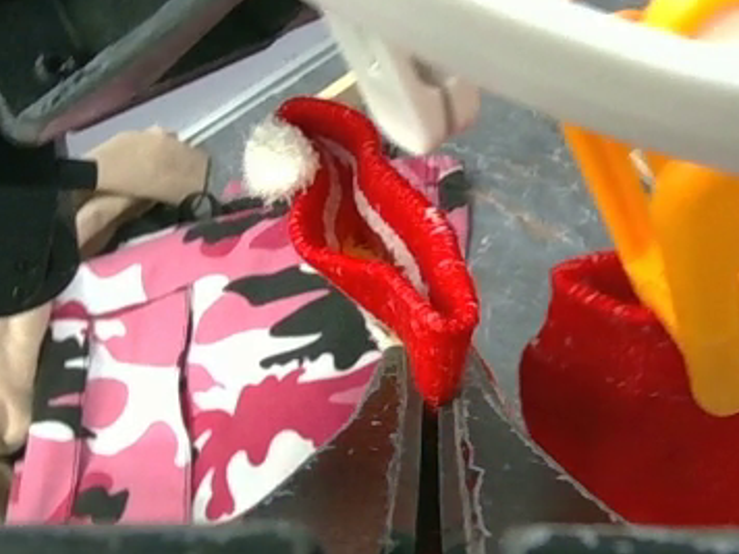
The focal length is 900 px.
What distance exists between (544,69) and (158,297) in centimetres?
50.0

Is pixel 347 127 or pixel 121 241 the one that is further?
pixel 121 241

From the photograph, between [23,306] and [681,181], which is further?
[23,306]

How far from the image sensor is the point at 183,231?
1.851 ft

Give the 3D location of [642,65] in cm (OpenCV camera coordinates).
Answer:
(1.9, -1.4, 6.0)

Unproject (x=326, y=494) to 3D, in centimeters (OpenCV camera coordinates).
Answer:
(-0.4, 2.1, 8.6)

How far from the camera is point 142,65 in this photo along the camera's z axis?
0.454ft

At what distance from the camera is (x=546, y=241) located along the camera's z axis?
20.52 inches

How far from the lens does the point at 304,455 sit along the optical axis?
46.2 centimetres

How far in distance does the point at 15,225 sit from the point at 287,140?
0.164 metres

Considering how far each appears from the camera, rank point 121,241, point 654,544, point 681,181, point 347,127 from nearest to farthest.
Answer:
point 654,544
point 681,181
point 347,127
point 121,241

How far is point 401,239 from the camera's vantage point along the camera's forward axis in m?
0.136

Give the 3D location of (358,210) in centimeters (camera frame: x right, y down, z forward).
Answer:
(-0.1, -1.1, 14.2)

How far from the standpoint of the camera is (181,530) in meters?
0.035

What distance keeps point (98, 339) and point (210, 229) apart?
3.65 inches

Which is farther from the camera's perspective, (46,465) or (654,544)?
(46,465)

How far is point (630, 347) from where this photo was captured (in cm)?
12.2

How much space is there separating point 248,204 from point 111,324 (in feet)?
0.371

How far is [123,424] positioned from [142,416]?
0.50 inches

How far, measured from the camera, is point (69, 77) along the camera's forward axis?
15.0 centimetres

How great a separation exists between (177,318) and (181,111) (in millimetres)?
229

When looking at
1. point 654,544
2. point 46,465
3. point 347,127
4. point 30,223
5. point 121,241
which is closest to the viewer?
point 654,544

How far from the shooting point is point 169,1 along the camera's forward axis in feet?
0.413
